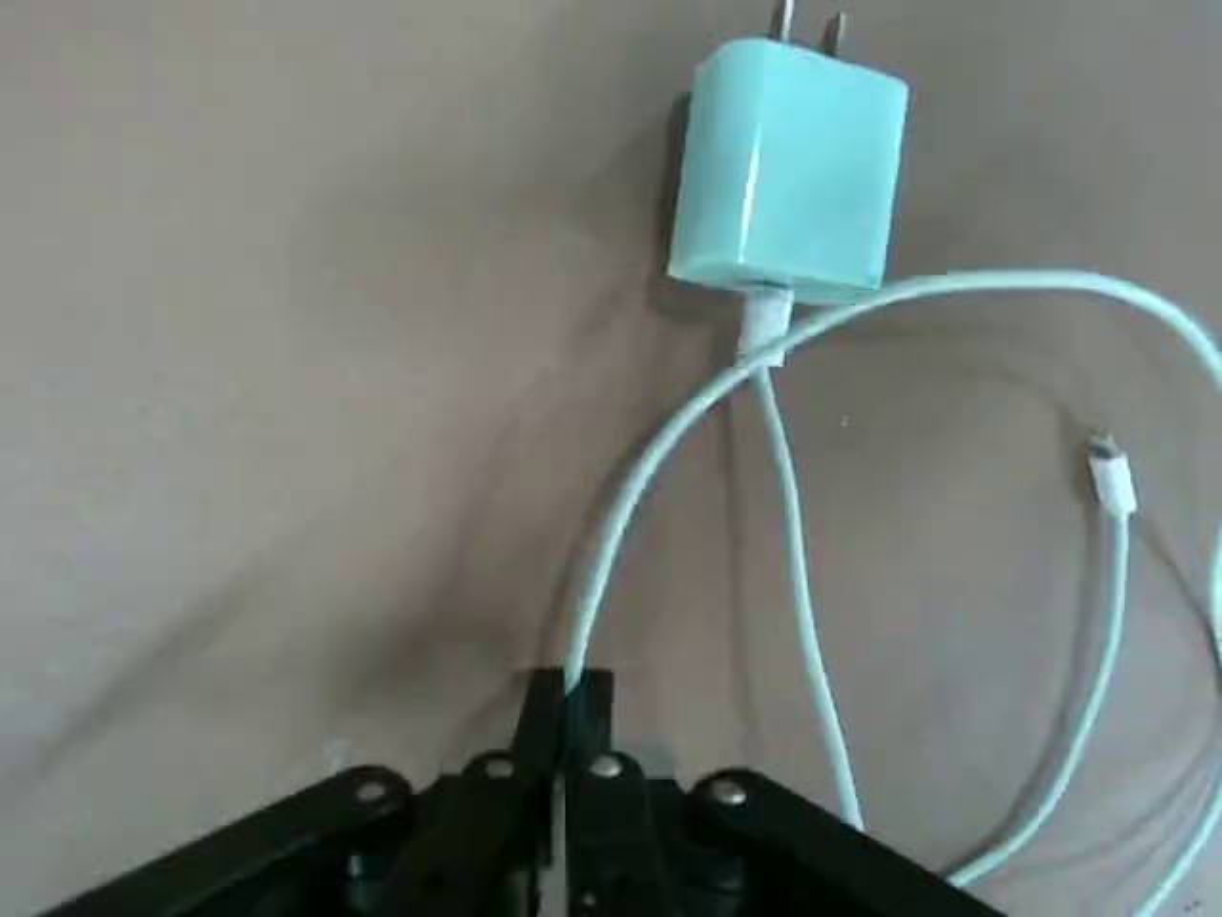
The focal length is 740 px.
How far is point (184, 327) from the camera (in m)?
0.139
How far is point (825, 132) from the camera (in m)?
0.141
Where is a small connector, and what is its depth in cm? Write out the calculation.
Position in the image: (1110, 463)
Edge pixels: (1103, 436), (1121, 516)
Apparent size = √((1121 - 1103)² + (516 - 436)²) = 82 px
Physical size ≈ 2.4 cm
Depth = focal length · physical size / apparent size = 740 · 2.4 / 82 = 21.7 cm
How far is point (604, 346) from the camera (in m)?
0.161
